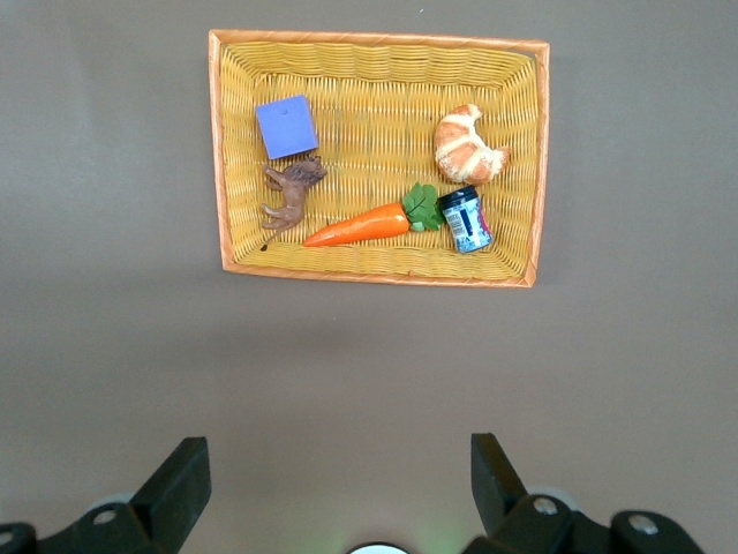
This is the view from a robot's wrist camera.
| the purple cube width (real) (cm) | 6.2 |
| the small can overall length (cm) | 7.8 |
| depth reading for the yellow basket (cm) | 56.7 |
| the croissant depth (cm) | 54.4 |
